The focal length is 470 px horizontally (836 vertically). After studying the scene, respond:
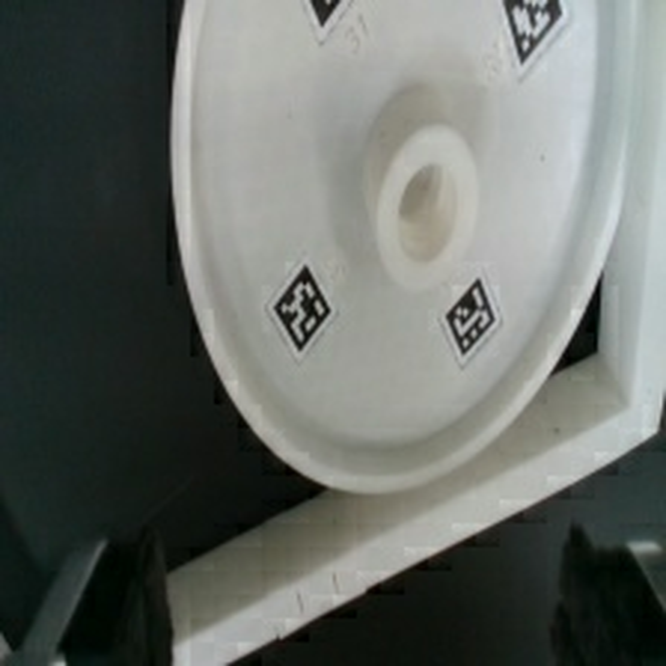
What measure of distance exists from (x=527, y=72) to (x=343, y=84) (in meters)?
0.082

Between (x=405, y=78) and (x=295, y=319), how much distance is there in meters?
0.081

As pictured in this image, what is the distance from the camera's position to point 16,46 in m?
0.177

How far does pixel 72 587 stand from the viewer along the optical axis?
7.3 cm

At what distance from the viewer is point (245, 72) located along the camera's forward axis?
0.189 meters

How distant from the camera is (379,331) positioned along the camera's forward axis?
24.0 centimetres

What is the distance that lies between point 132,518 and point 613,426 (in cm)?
26.3

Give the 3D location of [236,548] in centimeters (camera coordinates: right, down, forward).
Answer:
(-5.8, 7.1, 27.0)

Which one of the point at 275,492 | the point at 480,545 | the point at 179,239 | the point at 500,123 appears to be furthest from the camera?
the point at 480,545

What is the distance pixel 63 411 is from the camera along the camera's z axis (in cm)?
23.0

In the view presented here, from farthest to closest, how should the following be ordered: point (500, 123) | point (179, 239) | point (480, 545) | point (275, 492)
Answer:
point (480, 545) → point (275, 492) → point (500, 123) → point (179, 239)

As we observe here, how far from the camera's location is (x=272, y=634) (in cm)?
25.9

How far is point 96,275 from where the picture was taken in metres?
0.211

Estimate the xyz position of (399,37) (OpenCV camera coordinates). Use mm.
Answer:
(26, -68, 194)

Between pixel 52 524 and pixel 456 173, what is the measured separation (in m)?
0.228

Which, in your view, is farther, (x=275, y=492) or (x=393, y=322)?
(x=275, y=492)

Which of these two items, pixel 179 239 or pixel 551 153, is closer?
pixel 179 239

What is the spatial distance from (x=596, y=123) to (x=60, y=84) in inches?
9.08

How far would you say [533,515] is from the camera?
1.020ft

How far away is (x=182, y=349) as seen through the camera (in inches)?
9.05

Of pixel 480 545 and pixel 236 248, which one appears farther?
pixel 480 545

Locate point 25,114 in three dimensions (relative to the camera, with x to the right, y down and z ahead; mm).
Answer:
(-123, -47, 185)

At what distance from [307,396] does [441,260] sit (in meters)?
0.082
